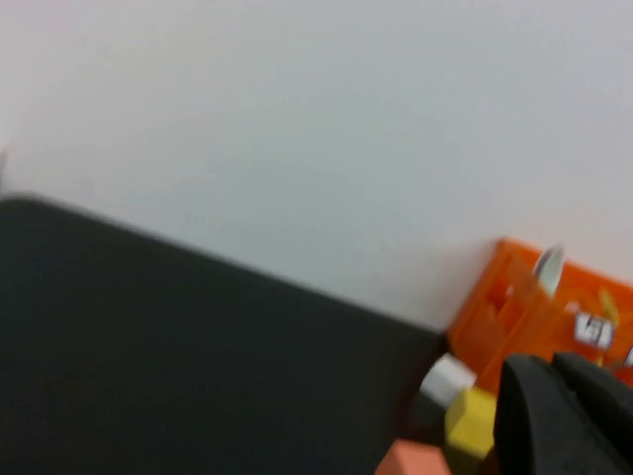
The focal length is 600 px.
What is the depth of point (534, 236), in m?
0.62
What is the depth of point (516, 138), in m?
0.57
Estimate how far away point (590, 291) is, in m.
0.64
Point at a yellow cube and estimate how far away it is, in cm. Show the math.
Location: (469, 421)
Edges: (467, 452), (472, 388)
Span in pixels = √((472 - 467)² + (452 - 388)²) = 64 px
Physical span ≈ 5.3 cm
Distance from the camera = focal length · physical span / span in pixels = 600 · 5.3 / 64 = 49.7 cm
